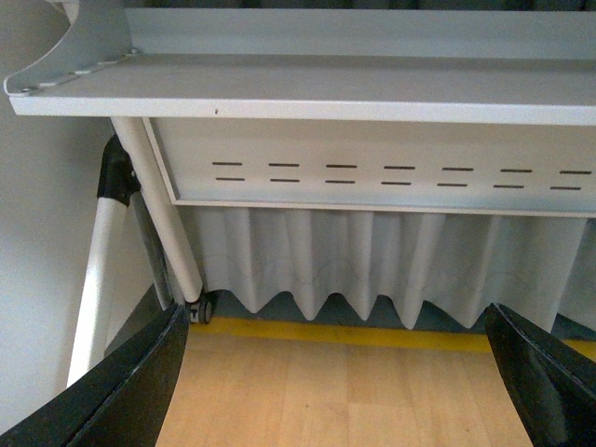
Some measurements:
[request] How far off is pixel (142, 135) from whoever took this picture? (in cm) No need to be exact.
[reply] 55
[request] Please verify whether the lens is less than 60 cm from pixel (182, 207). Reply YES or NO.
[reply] NO
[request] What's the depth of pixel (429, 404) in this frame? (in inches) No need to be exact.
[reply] 26
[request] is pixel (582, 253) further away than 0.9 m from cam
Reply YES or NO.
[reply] NO
